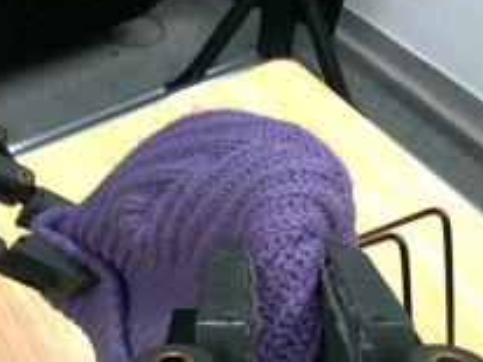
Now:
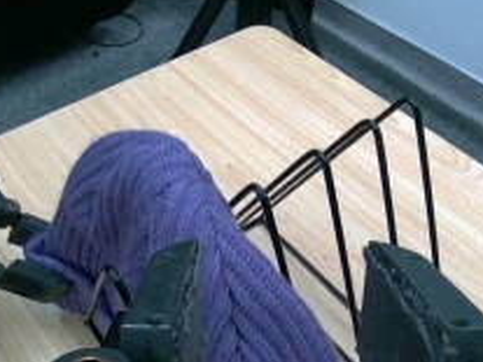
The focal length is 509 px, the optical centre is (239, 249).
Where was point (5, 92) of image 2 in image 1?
[21, 85]
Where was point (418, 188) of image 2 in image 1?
[435, 252]
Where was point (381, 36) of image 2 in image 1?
[404, 57]
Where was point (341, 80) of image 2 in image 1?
[363, 125]
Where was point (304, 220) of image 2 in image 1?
hidden
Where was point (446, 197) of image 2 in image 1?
[463, 265]
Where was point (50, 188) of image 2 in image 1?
hidden
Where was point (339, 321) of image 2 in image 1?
out of view
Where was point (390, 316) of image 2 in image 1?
on the gripper
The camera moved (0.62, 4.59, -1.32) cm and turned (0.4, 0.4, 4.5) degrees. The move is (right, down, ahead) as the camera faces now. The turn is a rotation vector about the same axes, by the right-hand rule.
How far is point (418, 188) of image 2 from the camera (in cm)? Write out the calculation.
Same point in image 1: (435, 252)
Lens distortion: small
Corrected for the turn = (435, 252) rotated by (-0.4, -0.4, -4.5) degrees = (431, 240)
Disparity in y = 240 − 188 = 52 px
Pixels from centre = 240 − 249 = -9 px
Depth = (focal length × move down − pixels from centre × move ahead) ÷ disparity = (509 × 4.59 − (-9) × (-1.32)) ÷ 52 = (2336.31 − 11.88) ÷ 52 = 2324.43 ÷ 52 = 44.7 cm
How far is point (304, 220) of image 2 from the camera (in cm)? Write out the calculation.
Same point in image 1: hidden, so can't triangulate
Estimated depth ≈ 41.4 cm
